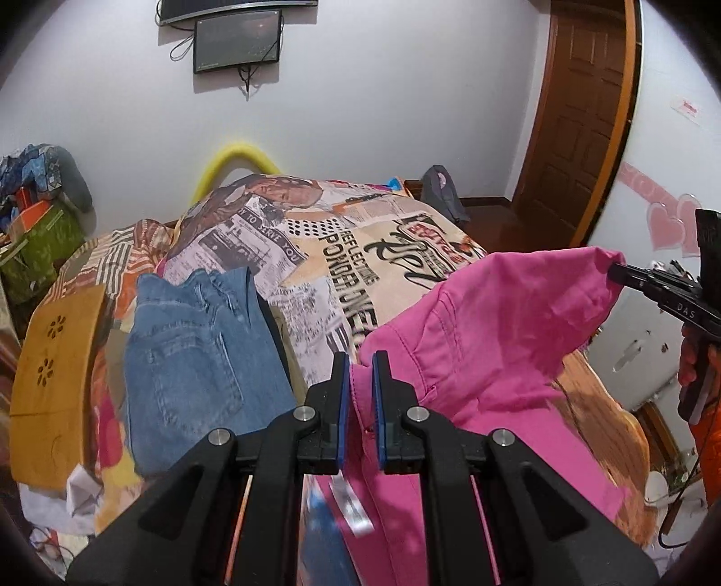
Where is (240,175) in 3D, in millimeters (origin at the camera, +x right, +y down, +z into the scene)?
(-616, -588, 1229)

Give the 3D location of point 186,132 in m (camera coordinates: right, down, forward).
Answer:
(-0.833, -0.751, 0.958)

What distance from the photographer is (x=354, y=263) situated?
0.517m

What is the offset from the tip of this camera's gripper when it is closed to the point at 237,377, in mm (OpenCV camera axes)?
(-138, 63, 146)

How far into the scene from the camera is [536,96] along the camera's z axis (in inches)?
56.40

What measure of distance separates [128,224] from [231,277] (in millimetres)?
1308

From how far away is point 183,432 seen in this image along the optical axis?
223mm

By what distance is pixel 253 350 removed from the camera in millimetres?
303

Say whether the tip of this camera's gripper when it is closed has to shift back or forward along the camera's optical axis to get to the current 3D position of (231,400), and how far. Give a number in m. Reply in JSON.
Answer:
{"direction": "forward", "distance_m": 0.126}

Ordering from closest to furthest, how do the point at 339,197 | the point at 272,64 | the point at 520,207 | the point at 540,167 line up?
the point at 339,197 < the point at 272,64 < the point at 540,167 < the point at 520,207

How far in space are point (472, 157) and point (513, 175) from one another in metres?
0.538

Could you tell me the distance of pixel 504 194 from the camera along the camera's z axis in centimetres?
212.3

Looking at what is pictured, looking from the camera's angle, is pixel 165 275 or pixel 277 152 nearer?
pixel 165 275

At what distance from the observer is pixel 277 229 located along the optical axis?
0.540m

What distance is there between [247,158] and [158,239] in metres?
0.711

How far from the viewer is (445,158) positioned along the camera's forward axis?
65.39 inches

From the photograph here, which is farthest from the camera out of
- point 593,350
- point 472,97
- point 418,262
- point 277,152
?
point 472,97

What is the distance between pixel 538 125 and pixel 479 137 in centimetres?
57.6

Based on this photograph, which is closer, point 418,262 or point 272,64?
point 418,262

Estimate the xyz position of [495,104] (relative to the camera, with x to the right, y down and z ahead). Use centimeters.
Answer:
(95.2, -132.2, 146.7)

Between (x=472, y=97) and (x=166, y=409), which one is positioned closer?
(x=166, y=409)

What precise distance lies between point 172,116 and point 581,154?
2.451 metres

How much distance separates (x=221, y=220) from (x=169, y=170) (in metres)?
0.919

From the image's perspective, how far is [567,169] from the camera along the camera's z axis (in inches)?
57.14

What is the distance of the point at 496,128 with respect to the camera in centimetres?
161.6

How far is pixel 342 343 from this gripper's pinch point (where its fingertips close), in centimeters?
22.6

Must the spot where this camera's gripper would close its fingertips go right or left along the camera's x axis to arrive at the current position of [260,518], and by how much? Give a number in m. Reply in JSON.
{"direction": "left", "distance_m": 0.021}
